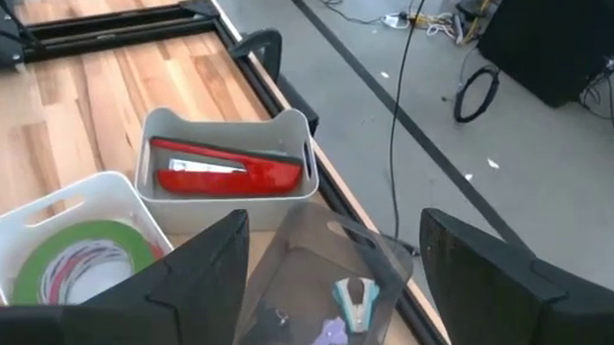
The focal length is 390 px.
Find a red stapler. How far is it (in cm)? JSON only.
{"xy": [210, 170], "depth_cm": 47.0}
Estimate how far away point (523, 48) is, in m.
2.158
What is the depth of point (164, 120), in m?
0.476
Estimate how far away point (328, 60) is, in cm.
213.6
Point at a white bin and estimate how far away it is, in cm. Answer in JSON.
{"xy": [183, 214], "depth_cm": 41.6}
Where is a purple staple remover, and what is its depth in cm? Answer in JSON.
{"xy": [333, 337], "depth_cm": 37.4}
